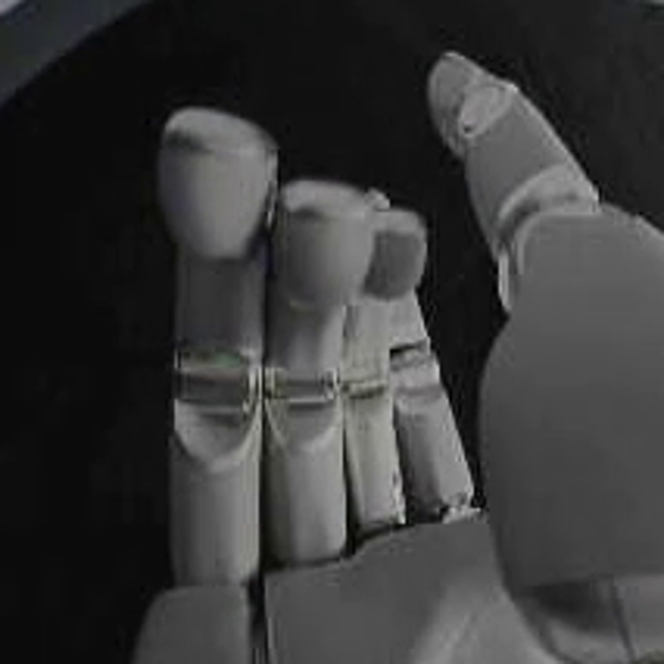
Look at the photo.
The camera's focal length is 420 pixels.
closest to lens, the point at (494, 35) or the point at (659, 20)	the point at (494, 35)
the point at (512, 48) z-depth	92 cm
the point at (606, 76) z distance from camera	106 cm
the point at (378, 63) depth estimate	77 cm
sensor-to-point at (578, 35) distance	104 cm
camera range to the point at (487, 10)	90 cm
